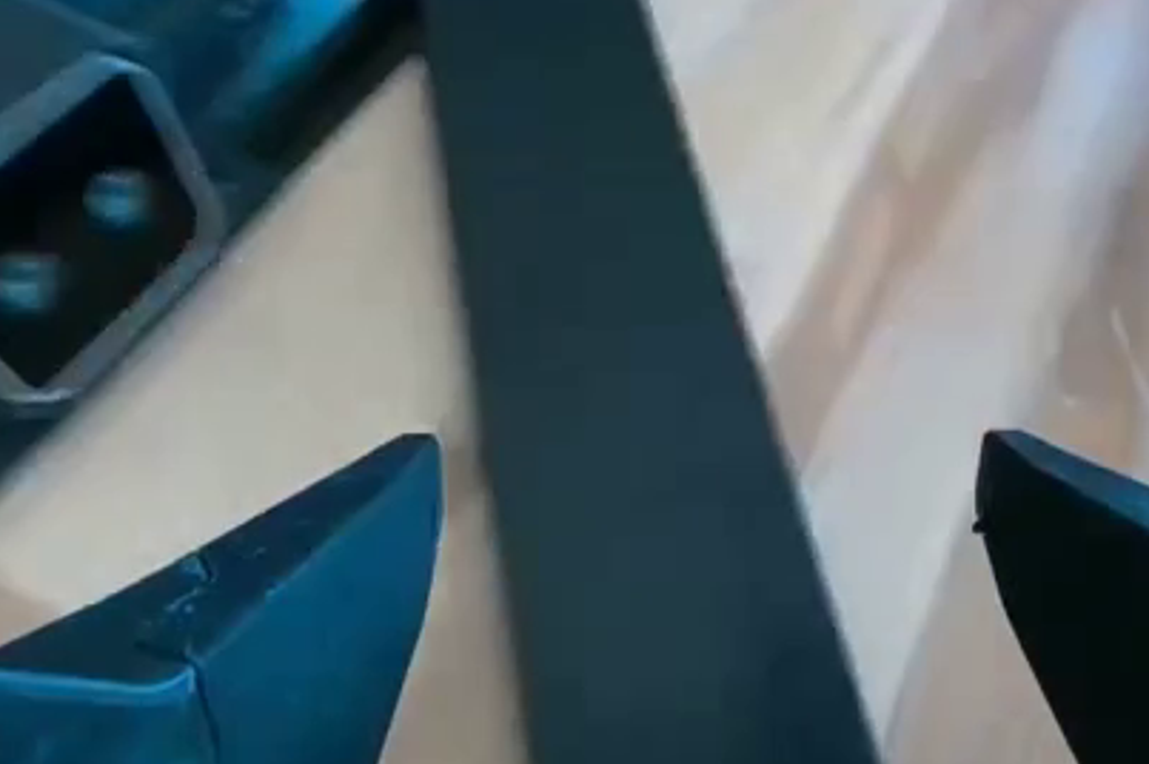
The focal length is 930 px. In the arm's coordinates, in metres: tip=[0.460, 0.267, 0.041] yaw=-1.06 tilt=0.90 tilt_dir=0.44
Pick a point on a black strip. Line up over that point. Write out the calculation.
Black strip: at (697, 719)
Spot straight below the gripper: (670, 578)
Error right in the picture ~ 0.004 m
Error up in the picture ~ -0.021 m
Picture right, in the arm's axes = (cos(yaw), sin(yaw)) = (cos(-1.06), sin(-1.06)) = (0.489, -0.872)
Picture up, in the arm's axes = (-sin(yaw), cos(yaw)) = (0.872, 0.489)
Move = error right * picture right + error up * picture up = 0.004 * (0.489, -0.872) + (-0.021) * (0.872, 0.489) = (-0.016, -0.014) m
Target = tip + move = (0.460, 0.267) + (-0.016, -0.014) = (0.444, 0.253) m
Length of the move = sqrt((-0.016)**2 + (-0.014)**2) = 0.021 m
Lined up already (within 0.02 m)? 0.021 >= 0.02, so no
